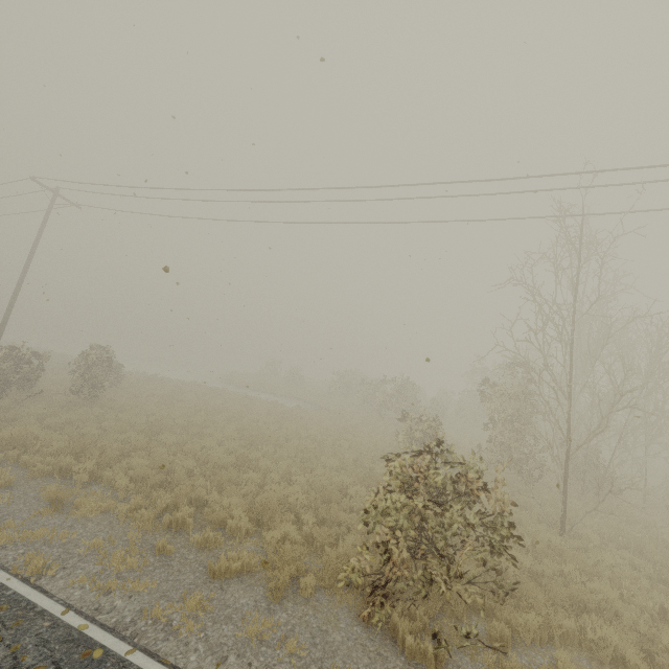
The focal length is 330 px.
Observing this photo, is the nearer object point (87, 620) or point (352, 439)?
point (87, 620)

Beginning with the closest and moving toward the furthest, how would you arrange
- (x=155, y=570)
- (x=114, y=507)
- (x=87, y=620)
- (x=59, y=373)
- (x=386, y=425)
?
(x=87, y=620) → (x=155, y=570) → (x=114, y=507) → (x=386, y=425) → (x=59, y=373)

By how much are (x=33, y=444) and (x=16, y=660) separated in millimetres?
9141

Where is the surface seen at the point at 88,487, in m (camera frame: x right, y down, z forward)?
(-6.86, 4.27, 9.33)

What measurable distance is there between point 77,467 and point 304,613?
7668mm

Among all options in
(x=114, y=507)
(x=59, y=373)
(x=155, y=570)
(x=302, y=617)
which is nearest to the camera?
(x=302, y=617)

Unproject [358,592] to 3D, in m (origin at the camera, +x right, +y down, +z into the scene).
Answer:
(0.46, 5.09, 6.60)

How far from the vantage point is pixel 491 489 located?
19.5 feet

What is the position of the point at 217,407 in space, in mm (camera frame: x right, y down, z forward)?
(-7089, 4418, 20344)

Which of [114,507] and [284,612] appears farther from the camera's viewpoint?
[114,507]

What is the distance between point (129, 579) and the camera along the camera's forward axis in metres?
6.12

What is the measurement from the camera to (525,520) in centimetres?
1088

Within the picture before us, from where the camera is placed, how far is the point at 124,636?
16.4 feet

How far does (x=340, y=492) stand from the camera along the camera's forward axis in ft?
34.3

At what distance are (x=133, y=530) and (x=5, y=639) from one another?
3.13m

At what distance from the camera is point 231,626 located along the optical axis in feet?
18.1

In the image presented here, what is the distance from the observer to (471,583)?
6.01m

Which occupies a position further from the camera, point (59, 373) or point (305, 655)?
point (59, 373)

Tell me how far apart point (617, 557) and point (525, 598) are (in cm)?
494

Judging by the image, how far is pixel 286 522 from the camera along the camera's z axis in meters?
8.42

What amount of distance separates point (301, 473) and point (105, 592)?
23.0ft

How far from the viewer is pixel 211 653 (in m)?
4.97
